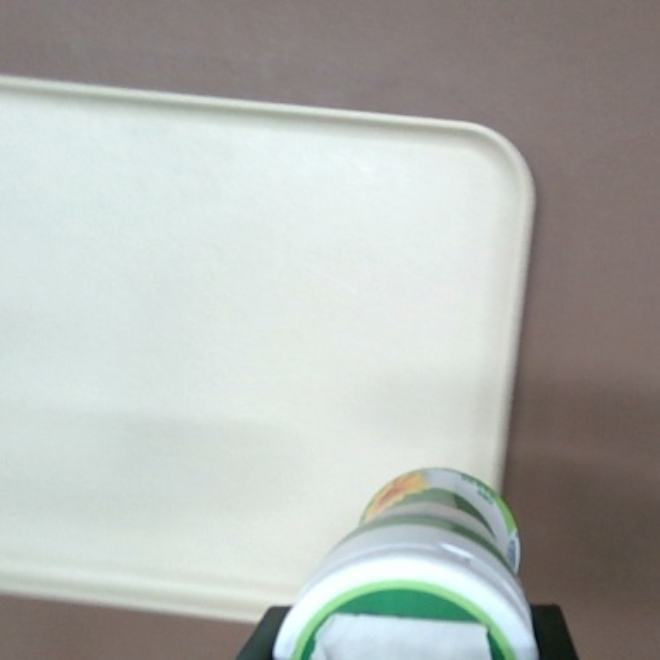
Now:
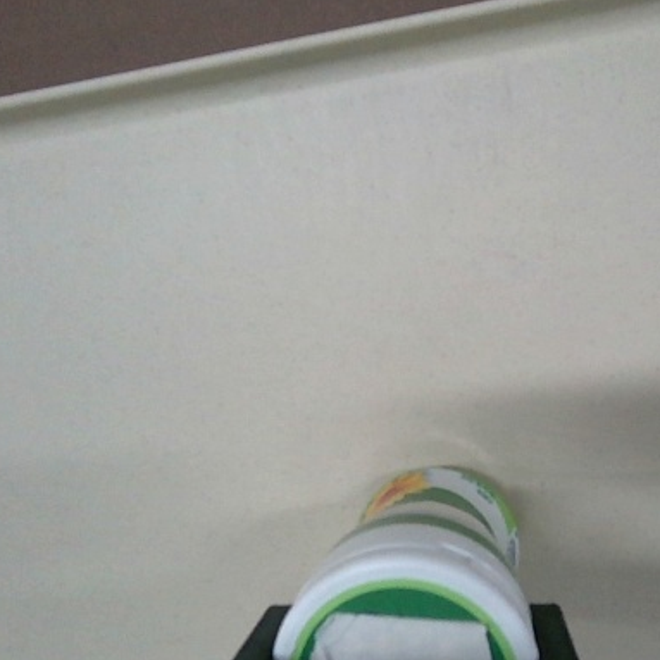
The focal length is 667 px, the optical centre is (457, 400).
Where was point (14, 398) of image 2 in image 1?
out of view
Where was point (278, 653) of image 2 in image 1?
on the gripper
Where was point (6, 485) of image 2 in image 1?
out of view
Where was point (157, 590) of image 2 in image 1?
out of view
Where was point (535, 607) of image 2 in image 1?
on the gripper
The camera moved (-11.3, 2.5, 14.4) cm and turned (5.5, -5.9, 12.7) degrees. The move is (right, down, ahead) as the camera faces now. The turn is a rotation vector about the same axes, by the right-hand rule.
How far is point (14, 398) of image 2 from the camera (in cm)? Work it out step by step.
Match in image 1: out of view, so can't triangulate
Depth by eye ≈ 22.7 cm
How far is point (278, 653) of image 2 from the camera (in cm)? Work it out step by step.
Match in image 1: it moves with the camera, so can't triangulate
Depth by eye ≈ 12.4 cm
